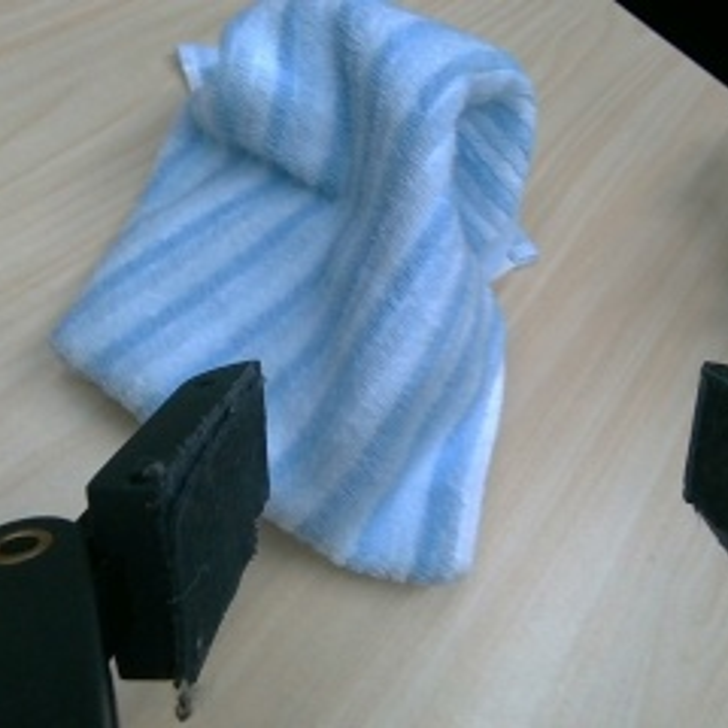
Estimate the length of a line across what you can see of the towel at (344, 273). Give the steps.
Actual size ≈ 13.1 cm
Edges: (149, 187), (505, 344)
Apparent size = sqrt((505 - 149)^2 + (344 - 187)^2) = 389 px
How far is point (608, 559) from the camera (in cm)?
23.2
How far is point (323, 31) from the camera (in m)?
0.189
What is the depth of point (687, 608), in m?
0.233
